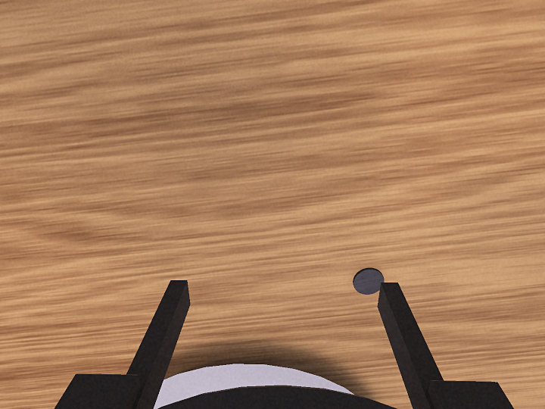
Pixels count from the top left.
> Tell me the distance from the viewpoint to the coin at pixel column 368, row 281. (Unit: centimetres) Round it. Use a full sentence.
The estimated depth of the coin at pixel column 368, row 281 from the camera is 22 cm.
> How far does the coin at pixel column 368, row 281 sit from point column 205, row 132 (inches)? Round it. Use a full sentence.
The real-world distance between point column 205, row 132 and the coin at pixel column 368, row 281 is approximately 5 in.
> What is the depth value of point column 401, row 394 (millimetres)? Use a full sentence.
The range from the camera to point column 401, row 394 is 267 mm.
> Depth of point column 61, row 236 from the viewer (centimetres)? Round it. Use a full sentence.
Relative to the camera, point column 61, row 236 sits at a depth of 21 cm.
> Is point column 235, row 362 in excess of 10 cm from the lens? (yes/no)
yes
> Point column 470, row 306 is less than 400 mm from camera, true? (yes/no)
yes
